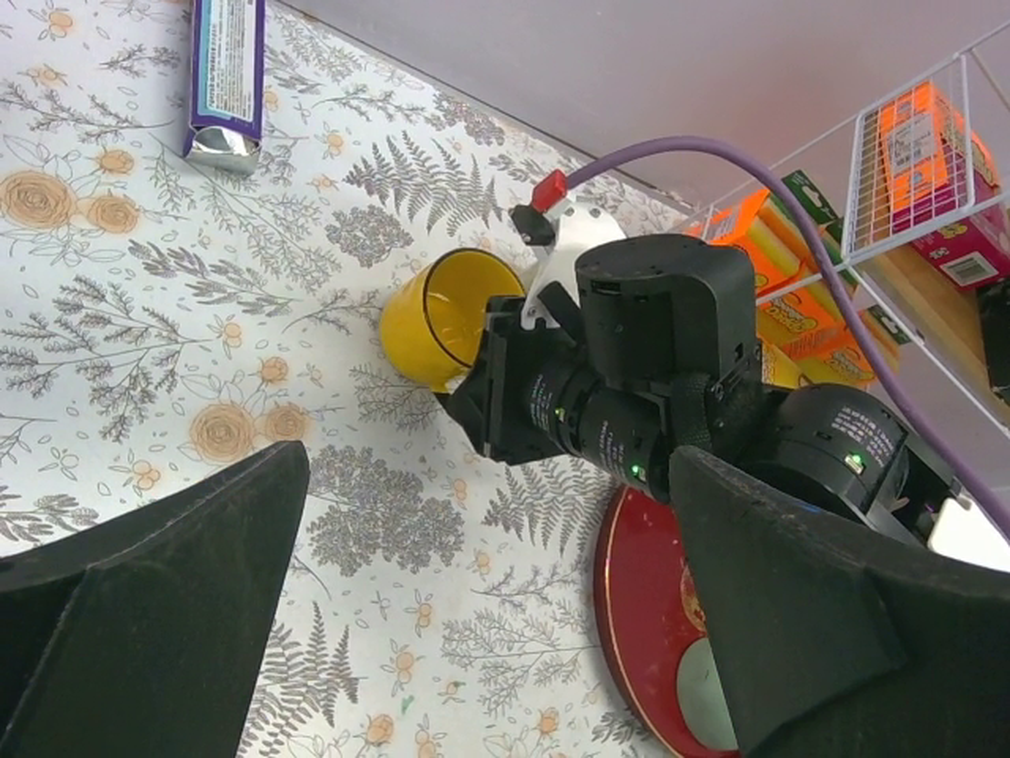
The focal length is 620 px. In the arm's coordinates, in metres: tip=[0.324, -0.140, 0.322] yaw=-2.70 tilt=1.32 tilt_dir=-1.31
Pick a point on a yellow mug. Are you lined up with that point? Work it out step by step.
Yellow mug: pixel (467, 280)
Going straight down, the gripper lands at: (212, 564)
Error right in the picture: about 0.135 m
Error up in the picture: about 0.214 m
Picture right, in the arm's axes = (cos(yaw), sin(yaw)) = (cos(-2.70), sin(-2.70)) = (-0.904, -0.427)
Picture up, in the arm's axes = (-sin(yaw), cos(yaw)) = (0.427, -0.904)
Move = error right * picture right + error up * picture up = 0.135 * (-0.904, -0.427) + 0.214 * (0.427, -0.904) = (-0.031, -0.251) m
New position = tip + move = (0.324, -0.140) + (-0.031, -0.251) = (0.293, -0.391) m
Distance to move = sqrt((-0.031)^2 + (-0.251)^2) = 0.253 m
Lined up (within 0.02 m)? 0.253 >= 0.02, so no
